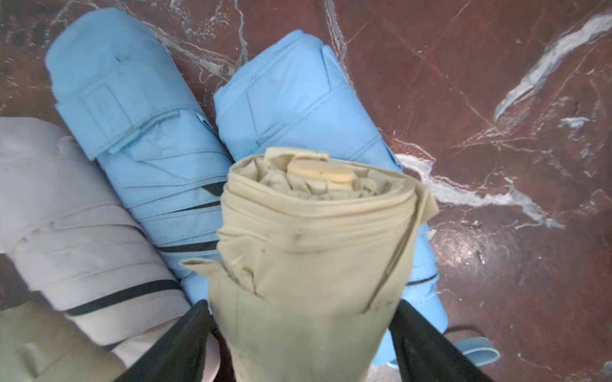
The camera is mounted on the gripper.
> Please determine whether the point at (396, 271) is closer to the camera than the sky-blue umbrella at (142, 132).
Yes
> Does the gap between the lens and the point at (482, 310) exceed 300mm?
No
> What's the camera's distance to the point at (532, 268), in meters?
The depth is 0.132m.
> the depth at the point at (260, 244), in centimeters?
About 6.6cm from the camera.
